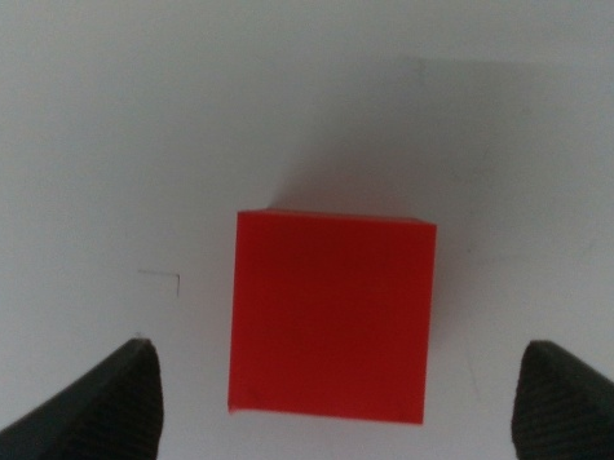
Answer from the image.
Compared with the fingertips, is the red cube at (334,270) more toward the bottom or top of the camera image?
Top
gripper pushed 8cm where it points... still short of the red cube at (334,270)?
No
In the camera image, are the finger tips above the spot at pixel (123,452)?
Yes
